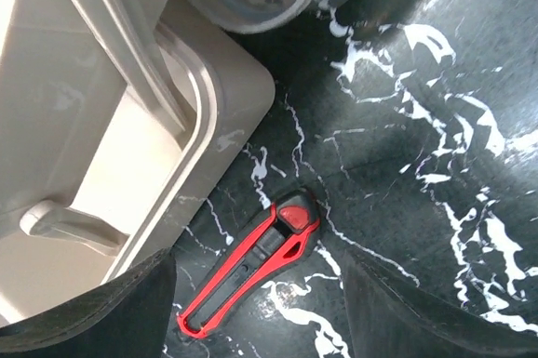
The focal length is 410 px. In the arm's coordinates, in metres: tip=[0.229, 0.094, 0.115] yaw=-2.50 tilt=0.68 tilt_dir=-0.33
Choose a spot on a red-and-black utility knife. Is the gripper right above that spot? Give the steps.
Red-and-black utility knife: at (277, 239)
Where the gripper would land: (330, 187)
Error right in the image ≈ -0.026 m
Error up in the image ≈ -0.031 m
Image right, in the arm's axes = (cos(yaw), sin(yaw)) = (cos(-2.50), sin(-2.50)) = (-0.801, -0.598)
Image up, in the arm's axes = (-sin(yaw), cos(yaw)) = (0.598, -0.801)
Move = error right * image right + error up * image up = -0.026 * (-0.801, -0.598) + (-0.031) * (0.598, -0.801) = (0.002, 0.040) m
New position = tip + move = (0.229, 0.094) + (0.002, 0.040) = (0.231, 0.134) m
Distance to move = sqrt(0.002^2 + 0.040^2) = 0.040 m
Lined up (within 0.02 m)? 0.040 >= 0.02, so no
